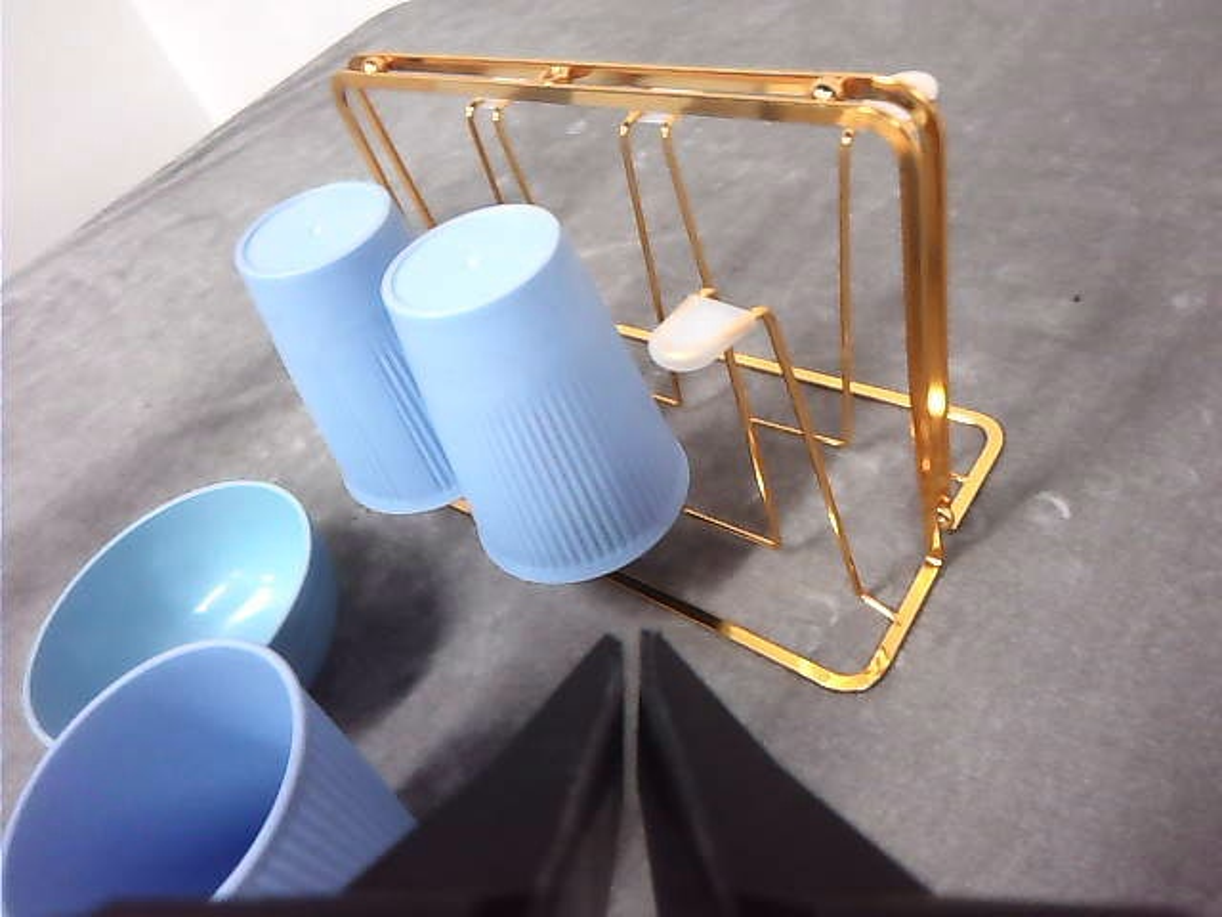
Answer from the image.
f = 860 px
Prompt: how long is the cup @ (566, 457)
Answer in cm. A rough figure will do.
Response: I'd guess 13 centimeters.

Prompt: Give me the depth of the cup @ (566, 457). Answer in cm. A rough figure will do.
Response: I'd estimate 27 centimeters.

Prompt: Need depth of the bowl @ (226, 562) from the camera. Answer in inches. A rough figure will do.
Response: Depth: 15 inches.

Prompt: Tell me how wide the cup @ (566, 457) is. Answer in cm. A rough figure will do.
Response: The cup @ (566, 457): about 7 centimeters.

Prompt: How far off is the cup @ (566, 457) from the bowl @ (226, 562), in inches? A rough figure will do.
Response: The distance is about 8 inches.

